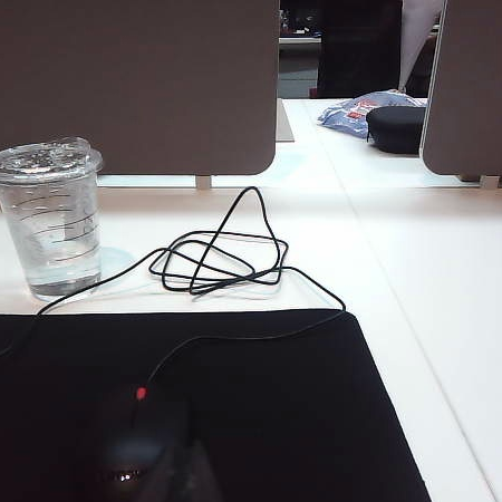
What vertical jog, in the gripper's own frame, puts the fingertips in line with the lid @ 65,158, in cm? down: 6.5
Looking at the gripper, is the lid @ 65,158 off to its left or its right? left
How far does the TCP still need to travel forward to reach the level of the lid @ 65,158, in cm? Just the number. 34.6
